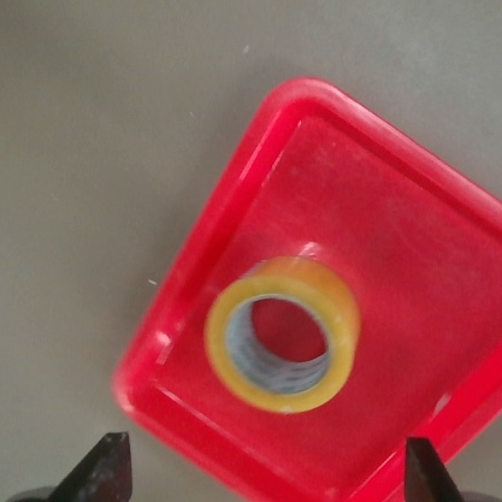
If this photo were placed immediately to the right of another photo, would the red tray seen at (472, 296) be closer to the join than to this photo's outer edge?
No.
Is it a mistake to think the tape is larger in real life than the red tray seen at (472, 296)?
Yes.
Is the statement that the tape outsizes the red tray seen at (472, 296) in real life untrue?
Yes.
